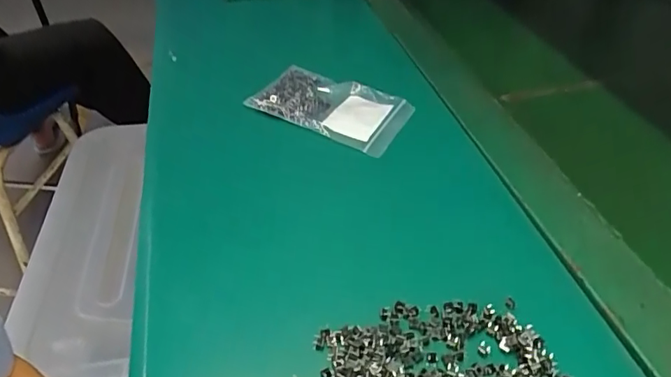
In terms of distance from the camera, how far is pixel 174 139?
0.691 m

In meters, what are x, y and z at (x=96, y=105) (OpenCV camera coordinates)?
(-0.693, -0.243, 1.482)

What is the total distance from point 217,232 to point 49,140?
1.239 metres

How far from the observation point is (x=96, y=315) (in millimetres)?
751

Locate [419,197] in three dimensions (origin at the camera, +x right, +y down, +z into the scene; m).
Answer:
(0.088, 0.010, 0.537)

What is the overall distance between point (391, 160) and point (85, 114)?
1339 mm

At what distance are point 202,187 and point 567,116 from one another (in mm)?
692

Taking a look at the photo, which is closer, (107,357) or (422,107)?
(422,107)

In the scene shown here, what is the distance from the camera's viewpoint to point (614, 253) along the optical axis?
380mm

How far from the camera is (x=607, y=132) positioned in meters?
1.023

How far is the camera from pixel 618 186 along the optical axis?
112.4 cm

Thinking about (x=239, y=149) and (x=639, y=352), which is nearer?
(x=639, y=352)

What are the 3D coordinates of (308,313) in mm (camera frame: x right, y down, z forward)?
(-37, 172, 700)

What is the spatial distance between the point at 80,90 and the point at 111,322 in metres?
0.971

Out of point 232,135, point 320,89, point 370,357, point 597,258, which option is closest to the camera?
point 370,357

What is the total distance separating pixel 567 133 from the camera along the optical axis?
100.6cm

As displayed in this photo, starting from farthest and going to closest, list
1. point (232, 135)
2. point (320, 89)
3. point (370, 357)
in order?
point (232, 135) → point (320, 89) → point (370, 357)

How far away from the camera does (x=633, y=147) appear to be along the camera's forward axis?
3.394ft

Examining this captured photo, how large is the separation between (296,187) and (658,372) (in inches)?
15.33

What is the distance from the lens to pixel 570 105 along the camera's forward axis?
3.029ft

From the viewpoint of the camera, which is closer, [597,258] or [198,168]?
[597,258]

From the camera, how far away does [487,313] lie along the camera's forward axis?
33.4 cm

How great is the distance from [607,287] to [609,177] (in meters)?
0.847
